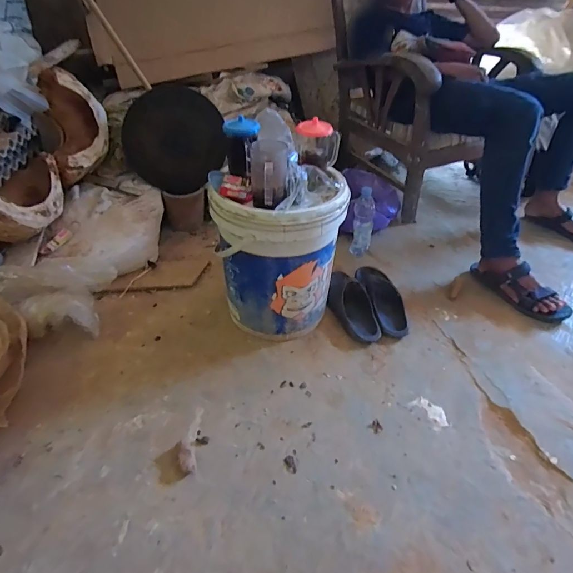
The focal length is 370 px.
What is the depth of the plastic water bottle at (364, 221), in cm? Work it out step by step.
Edge pixels: (367, 186), (359, 256)
Physical size across the line of sight ≈ 22.7 cm
Size in the image = √((367 - 359)² + (256 - 186)²) = 70 px
Depth = focal length × physical size / size in the image = 370 × 22.7 / 70 = 120.0 cm
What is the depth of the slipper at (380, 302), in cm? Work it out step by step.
Edge pixels: (366, 266), (401, 339)
Physical size across the line of sight ≈ 22.5 cm
Size in the image = √((401 - 366)² + (339 - 266)²) = 81 px
Depth = focal length × physical size / size in the image = 370 × 22.5 / 81 = 102.8 cm
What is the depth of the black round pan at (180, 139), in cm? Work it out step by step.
Edge pixels: (173, 83), (173, 195)
Physical size across the line of sight ≈ 37.6 cm
Size in the image = 195 - 83 = 112 px
Depth = focal length × physical size / size in the image = 370 × 37.6 / 112 = 124.2 cm
